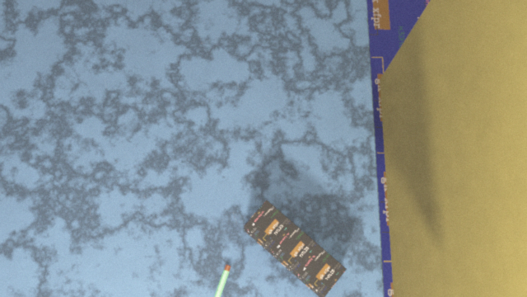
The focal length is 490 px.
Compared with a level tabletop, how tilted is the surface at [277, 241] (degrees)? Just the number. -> 0
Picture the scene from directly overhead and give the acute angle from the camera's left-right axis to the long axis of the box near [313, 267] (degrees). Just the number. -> 41
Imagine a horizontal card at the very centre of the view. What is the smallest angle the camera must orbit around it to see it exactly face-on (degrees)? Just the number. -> 17
